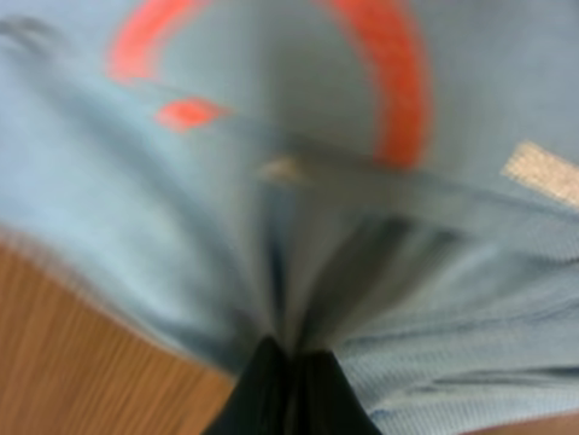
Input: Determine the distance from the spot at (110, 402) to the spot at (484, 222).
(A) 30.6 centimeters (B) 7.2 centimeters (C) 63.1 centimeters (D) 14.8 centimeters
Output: (D)
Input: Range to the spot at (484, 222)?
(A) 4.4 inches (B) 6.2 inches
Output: (A)
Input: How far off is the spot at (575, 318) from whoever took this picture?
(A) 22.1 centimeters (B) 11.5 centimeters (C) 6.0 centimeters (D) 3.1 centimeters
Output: (B)
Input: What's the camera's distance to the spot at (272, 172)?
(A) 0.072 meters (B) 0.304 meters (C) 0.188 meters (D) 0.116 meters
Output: (D)
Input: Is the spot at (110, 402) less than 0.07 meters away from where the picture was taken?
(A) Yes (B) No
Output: (B)
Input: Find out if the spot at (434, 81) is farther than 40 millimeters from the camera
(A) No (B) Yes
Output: (B)
